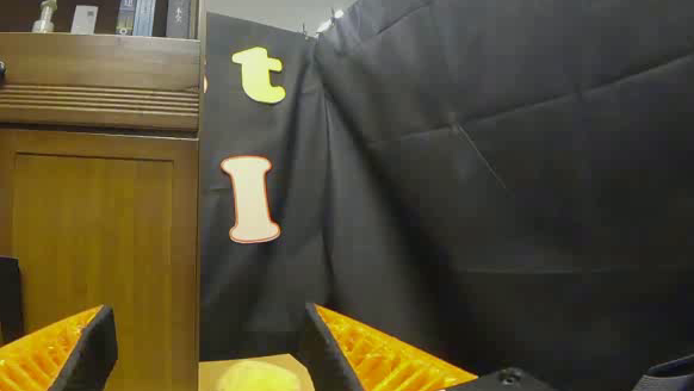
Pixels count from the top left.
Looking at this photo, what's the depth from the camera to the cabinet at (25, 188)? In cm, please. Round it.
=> 35 centimeters
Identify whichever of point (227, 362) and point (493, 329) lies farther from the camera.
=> Point (227, 362)
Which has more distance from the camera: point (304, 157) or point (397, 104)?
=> Point (304, 157)
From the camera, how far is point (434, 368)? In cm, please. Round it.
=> 11 centimeters
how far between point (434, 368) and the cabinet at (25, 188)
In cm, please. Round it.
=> 48 centimeters
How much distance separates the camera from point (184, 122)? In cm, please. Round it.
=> 45 centimeters
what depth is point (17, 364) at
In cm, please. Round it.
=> 7 centimeters
